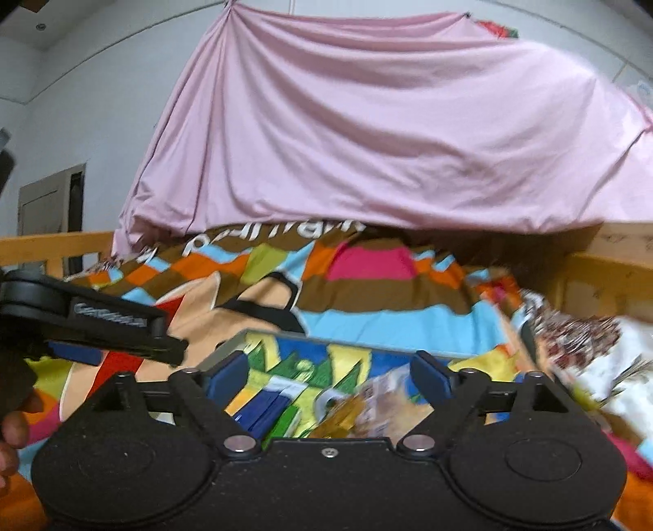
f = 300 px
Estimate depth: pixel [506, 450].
Approx. 4.8 cm.
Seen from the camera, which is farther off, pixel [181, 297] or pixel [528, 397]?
Pixel [181, 297].
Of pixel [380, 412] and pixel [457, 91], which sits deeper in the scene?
Pixel [457, 91].
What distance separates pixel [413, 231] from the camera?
Approx. 58.8 cm.
